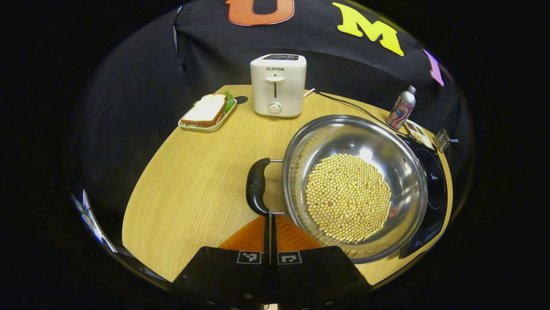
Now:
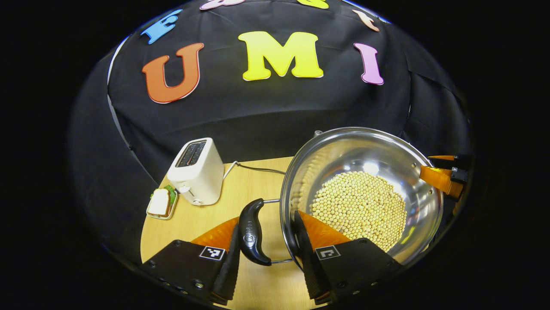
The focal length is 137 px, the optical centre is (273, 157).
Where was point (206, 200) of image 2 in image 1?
[286, 108]
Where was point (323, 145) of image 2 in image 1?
moved
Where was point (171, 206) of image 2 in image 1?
[224, 114]
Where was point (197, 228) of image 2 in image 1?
[259, 145]
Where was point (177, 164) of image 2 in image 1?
[264, 60]
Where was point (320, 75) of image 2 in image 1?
[401, 54]
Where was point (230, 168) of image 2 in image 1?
[308, 93]
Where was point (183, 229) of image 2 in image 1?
[233, 145]
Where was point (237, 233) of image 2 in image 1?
on the gripper
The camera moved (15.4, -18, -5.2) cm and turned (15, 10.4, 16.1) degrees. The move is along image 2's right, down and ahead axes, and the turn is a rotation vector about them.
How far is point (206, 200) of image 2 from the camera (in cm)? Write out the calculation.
Match in image 1: (286, 108)
Lens distortion: too large to triangulate
Depth ≈ 36.0 cm
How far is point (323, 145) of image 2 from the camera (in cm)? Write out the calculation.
Match in image 1: it moved, so can't triangulate
Depth ≈ 17.8 cm
